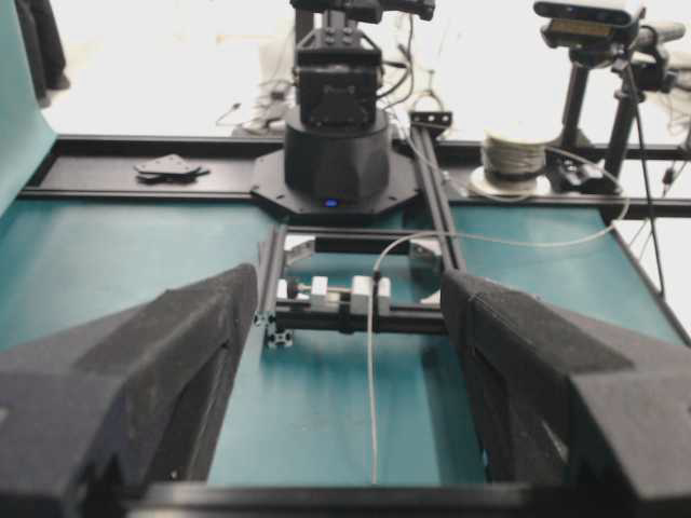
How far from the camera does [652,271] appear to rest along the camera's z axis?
72.6 centimetres

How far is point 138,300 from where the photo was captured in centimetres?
66.8

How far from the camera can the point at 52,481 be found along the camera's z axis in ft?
0.289

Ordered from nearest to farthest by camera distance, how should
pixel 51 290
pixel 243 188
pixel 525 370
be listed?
pixel 525 370
pixel 51 290
pixel 243 188

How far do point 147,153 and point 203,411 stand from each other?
91.7 cm

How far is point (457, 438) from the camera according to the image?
51.1cm

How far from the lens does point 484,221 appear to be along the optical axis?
2.668 feet

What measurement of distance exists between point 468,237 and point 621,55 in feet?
0.999

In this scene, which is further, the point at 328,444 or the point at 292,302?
the point at 292,302

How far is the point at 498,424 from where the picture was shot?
0.433ft

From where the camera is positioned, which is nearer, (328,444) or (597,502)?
(597,502)

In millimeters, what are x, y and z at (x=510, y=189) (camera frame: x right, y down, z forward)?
(226, -84, 884)

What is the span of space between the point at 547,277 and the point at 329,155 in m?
0.293

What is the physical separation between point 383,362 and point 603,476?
50.0 centimetres

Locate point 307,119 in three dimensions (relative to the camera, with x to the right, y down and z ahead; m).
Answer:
(-0.033, -0.167, 0.850)

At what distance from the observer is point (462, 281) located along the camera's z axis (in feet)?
0.488

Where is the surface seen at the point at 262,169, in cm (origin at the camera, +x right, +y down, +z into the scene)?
(-9.5, -11.3, 92.0)

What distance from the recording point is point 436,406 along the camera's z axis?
0.539 meters

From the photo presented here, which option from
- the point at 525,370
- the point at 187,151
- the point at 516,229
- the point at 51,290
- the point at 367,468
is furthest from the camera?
the point at 187,151

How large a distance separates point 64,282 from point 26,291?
0.119 ft

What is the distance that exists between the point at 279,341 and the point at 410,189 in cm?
35.8

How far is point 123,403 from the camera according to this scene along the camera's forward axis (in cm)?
9.7

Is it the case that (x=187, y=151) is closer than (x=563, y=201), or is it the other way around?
(x=563, y=201)
